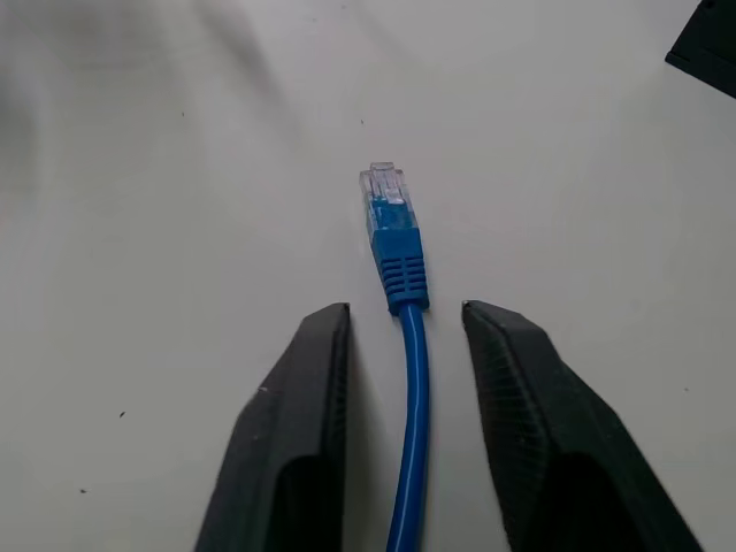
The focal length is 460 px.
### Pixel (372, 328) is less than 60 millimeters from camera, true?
no

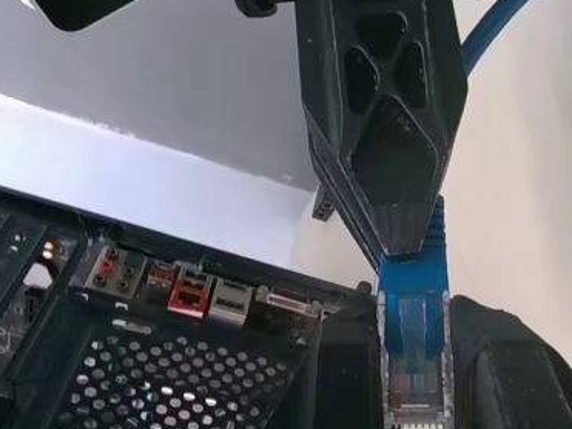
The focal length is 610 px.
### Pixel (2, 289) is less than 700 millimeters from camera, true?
yes

